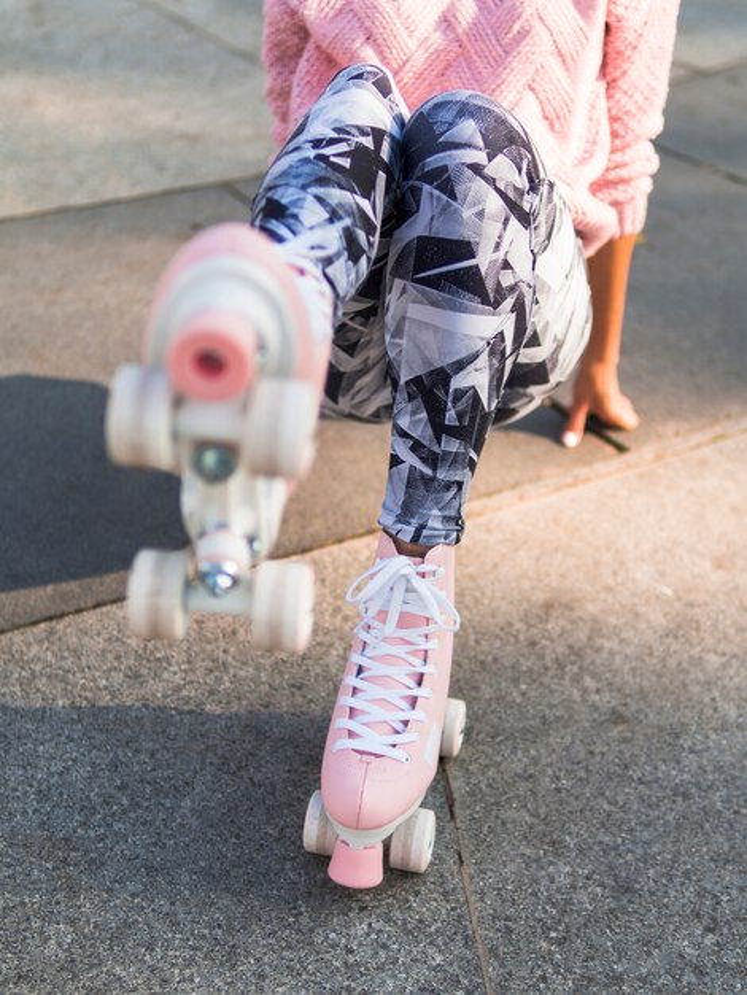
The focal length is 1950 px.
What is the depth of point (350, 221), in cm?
139.8
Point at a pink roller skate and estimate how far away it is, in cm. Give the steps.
Position in the image: (224, 431)
Edges: (218, 609), (234, 224)
Apparent span = √((234 − 218)² + (609 − 224)²) = 385 px
Real span ≈ 23.8 cm
Distance = focal length × real span / apparent span = 1950 × 23.8 / 385 = 120.5 cm
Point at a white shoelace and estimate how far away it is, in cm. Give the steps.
Position in the image: (377, 642)
Edges: (374, 754), (409, 560)
Apparent span = √((409 − 374)² + (754 − 560)²) = 197 px
Real span ≈ 15.6 cm
Distance = focal length × real span / apparent span = 1950 × 15.6 / 197 = 154.4 cm
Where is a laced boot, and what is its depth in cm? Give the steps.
Position in the image: (390, 719)
Edges: (358, 887), (434, 547)
Apparent span = √((434 − 358)² + (887 − 547)²) = 348 px
Real span ≈ 27.4 cm
Distance = focal length × real span / apparent span = 1950 × 27.4 / 348 = 153.5 cm
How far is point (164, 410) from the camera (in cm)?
119.7
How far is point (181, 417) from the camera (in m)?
1.20
